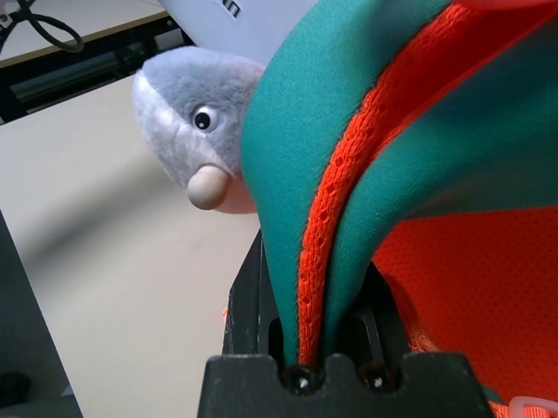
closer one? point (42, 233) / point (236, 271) Point (236, 271)
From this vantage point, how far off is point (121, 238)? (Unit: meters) 0.343 m
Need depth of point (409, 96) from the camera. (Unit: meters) 0.058 m
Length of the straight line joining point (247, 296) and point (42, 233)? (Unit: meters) 0.367 m
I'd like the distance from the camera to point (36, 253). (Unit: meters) 0.340 m
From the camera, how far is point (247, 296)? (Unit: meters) 0.082 m
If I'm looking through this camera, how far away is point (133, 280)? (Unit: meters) 0.302 m
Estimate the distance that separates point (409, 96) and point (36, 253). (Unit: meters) 0.390 m
